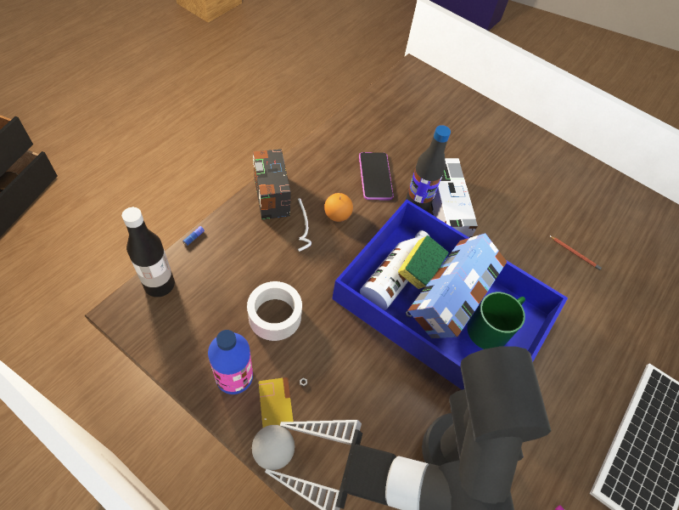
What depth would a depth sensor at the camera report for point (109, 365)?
Approx. 163cm
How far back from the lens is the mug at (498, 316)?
Approx. 107cm
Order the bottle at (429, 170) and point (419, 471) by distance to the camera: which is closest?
Point (419, 471)
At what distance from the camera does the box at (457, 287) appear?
Approx. 95cm
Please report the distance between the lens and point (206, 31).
Approx. 255cm
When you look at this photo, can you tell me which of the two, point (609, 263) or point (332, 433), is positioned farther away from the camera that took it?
Point (609, 263)
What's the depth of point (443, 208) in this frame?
Approx. 114cm
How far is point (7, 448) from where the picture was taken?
Approx. 148cm
